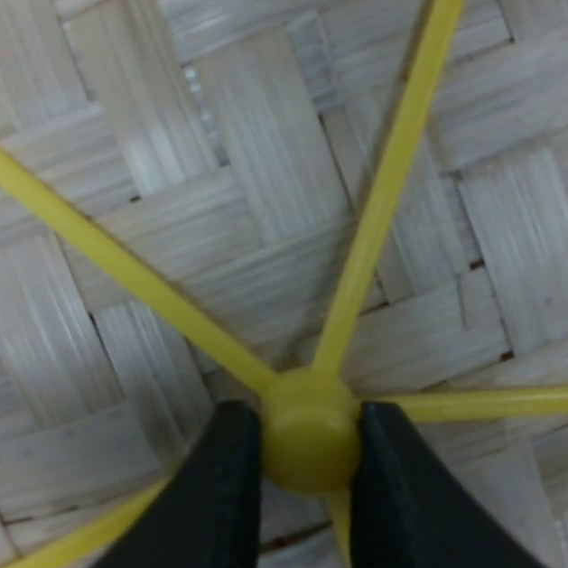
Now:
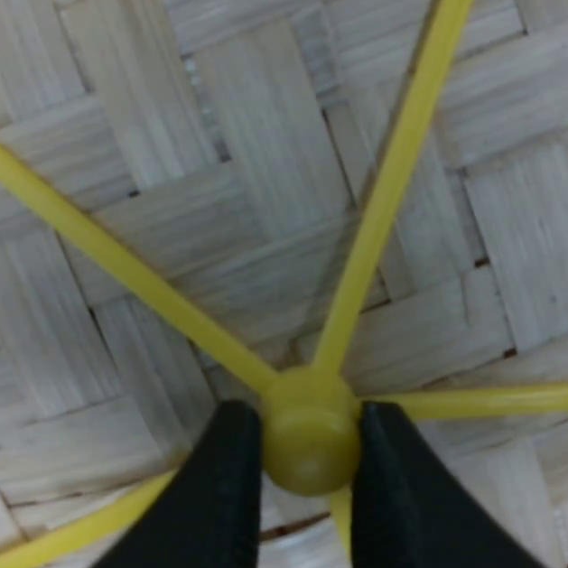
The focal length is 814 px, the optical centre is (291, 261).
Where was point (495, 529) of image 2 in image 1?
on the gripper
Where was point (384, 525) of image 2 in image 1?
on the gripper
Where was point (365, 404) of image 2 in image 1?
on the gripper
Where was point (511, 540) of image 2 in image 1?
on the gripper
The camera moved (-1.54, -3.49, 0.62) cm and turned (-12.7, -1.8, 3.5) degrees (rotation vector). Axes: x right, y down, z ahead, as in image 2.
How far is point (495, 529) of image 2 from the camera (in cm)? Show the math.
Same point in image 1: it moves with the camera, so can't triangulate
Estimated depth ~ 8.3 cm
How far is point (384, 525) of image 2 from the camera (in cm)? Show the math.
Same point in image 1: it moves with the camera, so can't triangulate
Estimated depth ~ 9.3 cm
